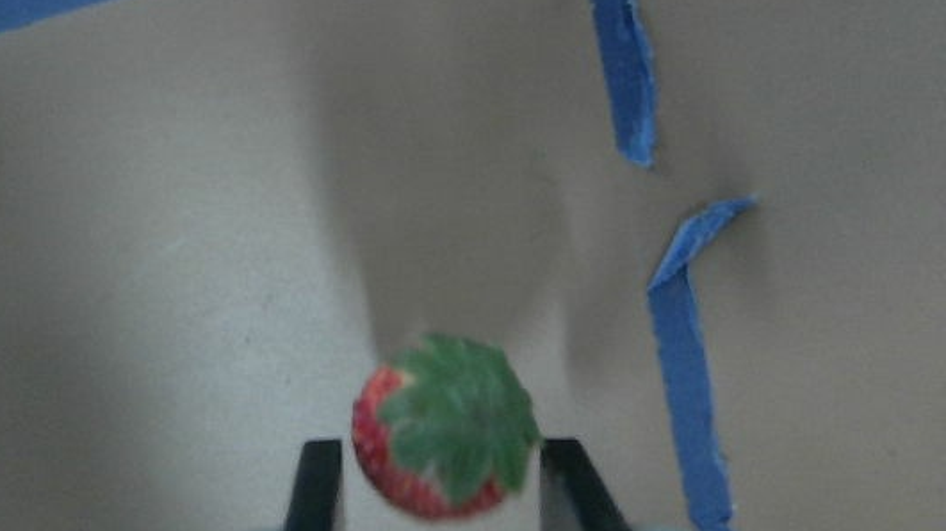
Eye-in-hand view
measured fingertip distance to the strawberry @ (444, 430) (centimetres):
2
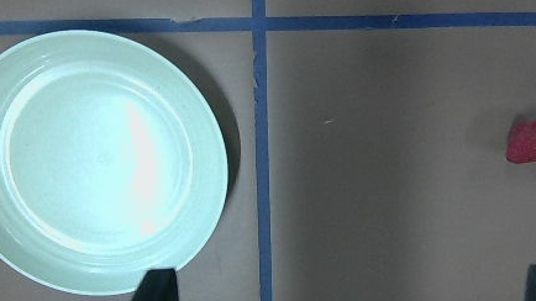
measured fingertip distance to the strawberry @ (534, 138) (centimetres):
31
